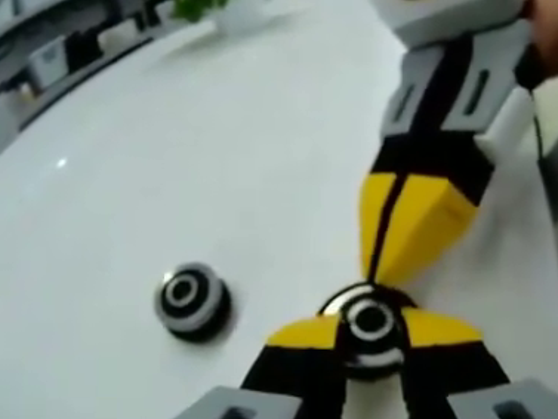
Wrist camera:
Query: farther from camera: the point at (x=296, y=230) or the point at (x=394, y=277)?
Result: the point at (x=296, y=230)
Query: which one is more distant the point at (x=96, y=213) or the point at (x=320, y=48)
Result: the point at (x=320, y=48)
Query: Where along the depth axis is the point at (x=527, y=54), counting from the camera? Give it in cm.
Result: 8.3 centimeters
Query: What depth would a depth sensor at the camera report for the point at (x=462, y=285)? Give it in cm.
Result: 13.7 centimeters
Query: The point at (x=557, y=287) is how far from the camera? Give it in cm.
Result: 11.2 centimeters
